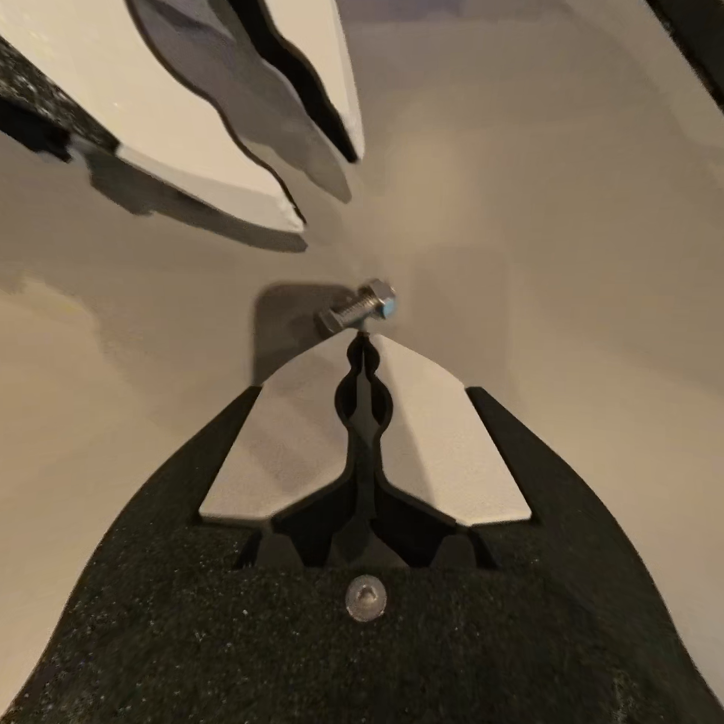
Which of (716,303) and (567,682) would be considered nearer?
(567,682)

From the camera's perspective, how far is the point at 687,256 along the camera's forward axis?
22.0 centimetres

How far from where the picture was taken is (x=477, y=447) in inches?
3.02

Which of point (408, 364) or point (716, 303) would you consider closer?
point (408, 364)

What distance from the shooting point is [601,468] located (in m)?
0.165

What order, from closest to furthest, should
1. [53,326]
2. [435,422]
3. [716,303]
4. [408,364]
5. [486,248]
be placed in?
[435,422], [408,364], [53,326], [486,248], [716,303]

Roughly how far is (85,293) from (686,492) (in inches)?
11.39

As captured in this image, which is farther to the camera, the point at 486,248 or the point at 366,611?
the point at 486,248

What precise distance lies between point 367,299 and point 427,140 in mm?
115

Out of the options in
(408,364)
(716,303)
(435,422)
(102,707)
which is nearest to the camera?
(102,707)

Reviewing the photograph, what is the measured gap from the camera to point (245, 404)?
8.9 centimetres

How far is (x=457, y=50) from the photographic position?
0.224 meters

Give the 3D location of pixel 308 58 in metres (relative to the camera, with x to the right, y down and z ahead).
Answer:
(-0.015, -0.087, 0.098)

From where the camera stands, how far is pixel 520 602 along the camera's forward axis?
4.8 centimetres

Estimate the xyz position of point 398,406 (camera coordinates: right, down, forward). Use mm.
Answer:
(10, 11, 88)

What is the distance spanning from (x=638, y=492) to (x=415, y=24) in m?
0.304

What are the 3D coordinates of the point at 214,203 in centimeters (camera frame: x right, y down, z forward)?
(-4.5, -4.8, 10.6)

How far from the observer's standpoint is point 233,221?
15.8 cm

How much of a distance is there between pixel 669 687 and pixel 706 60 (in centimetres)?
46.6

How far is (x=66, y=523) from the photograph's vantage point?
0.382ft

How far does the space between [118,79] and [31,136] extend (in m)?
0.045

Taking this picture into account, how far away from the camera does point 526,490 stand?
0.067 metres

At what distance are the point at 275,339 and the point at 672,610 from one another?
0.214m
